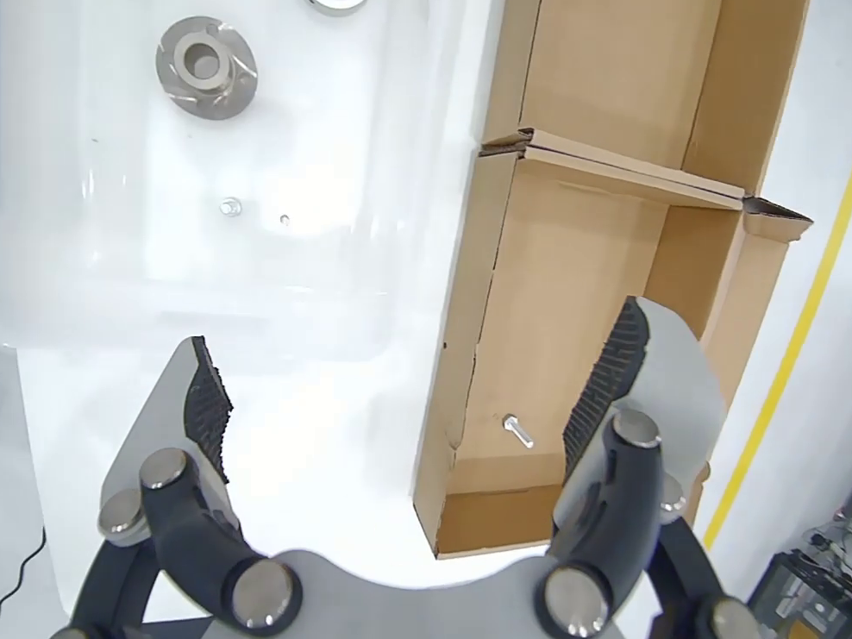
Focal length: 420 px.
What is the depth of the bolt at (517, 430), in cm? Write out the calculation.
True size ≈ 4.1 cm
Edges: (504, 416), (533, 446)
Apparent size = √((533 − 504)² + (446 − 416)²) = 42 px
Distance = focal length × true size / apparent size = 420 × 4.1 / 42 = 41.0 cm
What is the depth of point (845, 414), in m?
1.84
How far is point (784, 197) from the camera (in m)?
1.34
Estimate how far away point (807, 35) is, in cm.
117.9
